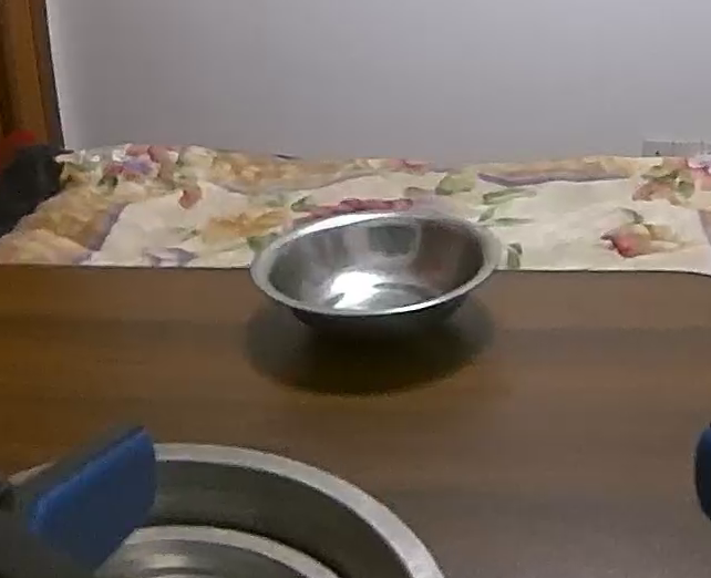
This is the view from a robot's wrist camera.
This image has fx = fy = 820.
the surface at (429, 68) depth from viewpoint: 2.18 m
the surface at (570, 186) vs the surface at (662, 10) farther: the surface at (662, 10)
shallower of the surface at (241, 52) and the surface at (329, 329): the surface at (329, 329)
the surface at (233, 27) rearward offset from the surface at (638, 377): 1.89 m
